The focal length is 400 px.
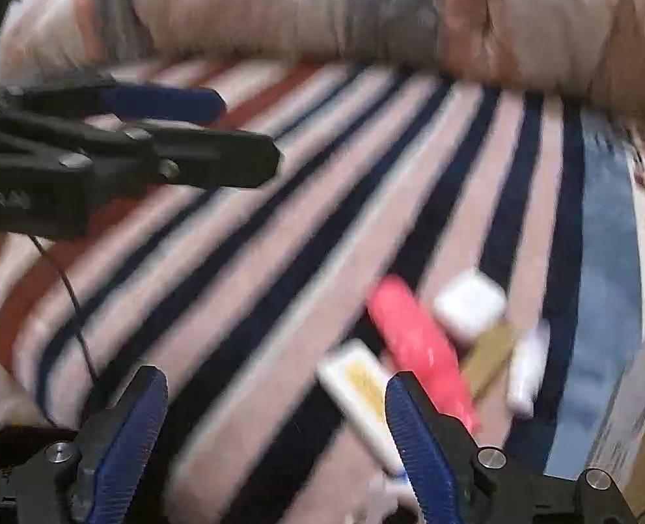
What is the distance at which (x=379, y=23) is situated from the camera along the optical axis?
0.528 m

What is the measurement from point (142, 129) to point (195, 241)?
24.7cm

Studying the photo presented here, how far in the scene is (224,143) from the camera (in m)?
0.121

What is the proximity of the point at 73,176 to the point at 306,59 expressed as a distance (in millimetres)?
661

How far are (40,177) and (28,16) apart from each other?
97.9cm

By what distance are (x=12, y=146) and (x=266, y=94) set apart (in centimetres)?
52.5

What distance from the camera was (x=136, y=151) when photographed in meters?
0.099

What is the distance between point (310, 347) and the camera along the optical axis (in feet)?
0.871

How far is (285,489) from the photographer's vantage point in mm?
199

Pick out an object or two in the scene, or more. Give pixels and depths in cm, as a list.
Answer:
- white mug (386, 523): 18.2 cm
- pink tube (422, 344): 22.6 cm
- white square case (471, 304): 26.5 cm
- white stick (526, 370): 22.4 cm

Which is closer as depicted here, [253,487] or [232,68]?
[253,487]

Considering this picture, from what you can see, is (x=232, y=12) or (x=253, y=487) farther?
(x=232, y=12)

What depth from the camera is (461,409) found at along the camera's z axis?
19.4 cm

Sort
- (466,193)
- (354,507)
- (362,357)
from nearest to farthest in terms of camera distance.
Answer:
(354,507) → (362,357) → (466,193)

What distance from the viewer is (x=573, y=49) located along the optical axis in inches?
16.57

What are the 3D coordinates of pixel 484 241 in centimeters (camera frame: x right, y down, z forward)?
(14.0, -1.8, 32.5)

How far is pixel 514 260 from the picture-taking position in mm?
309

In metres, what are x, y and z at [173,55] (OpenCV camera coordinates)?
(-0.303, -0.444, 0.729)
